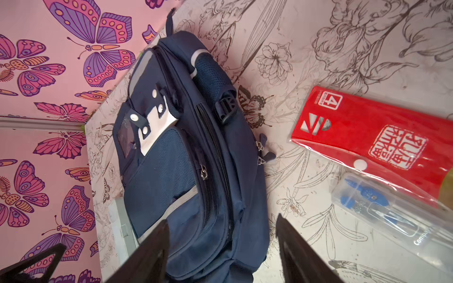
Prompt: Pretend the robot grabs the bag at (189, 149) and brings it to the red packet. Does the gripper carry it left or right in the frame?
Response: right

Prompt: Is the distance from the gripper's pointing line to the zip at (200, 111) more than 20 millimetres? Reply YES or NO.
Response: YES

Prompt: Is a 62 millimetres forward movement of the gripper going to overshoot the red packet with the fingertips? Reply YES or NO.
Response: NO

